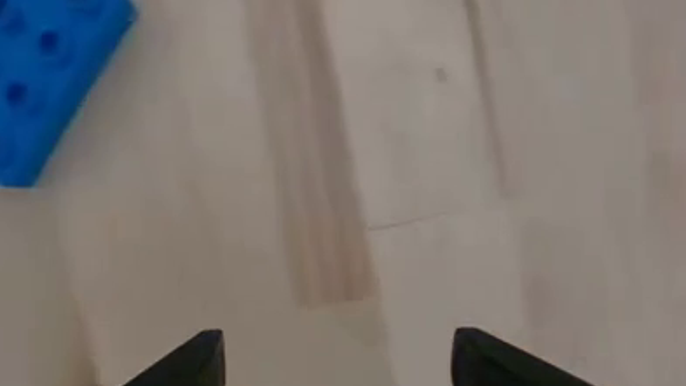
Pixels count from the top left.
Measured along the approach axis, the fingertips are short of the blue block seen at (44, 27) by 6.4 centimeters.
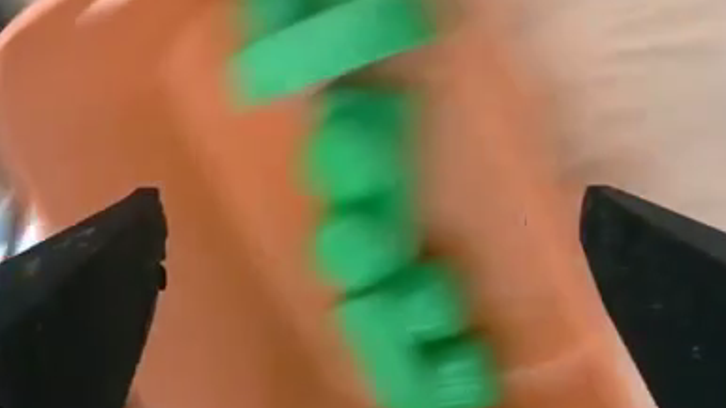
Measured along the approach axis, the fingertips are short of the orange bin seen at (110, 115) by 10.4 centimeters.
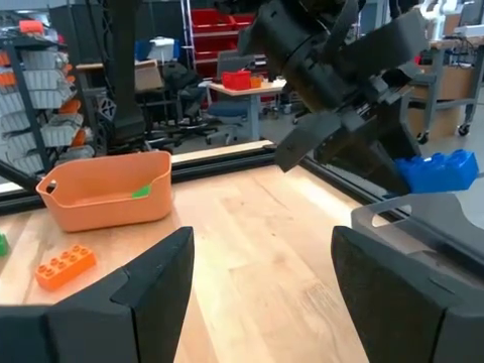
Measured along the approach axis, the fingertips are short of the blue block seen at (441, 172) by 14.5 centimeters.
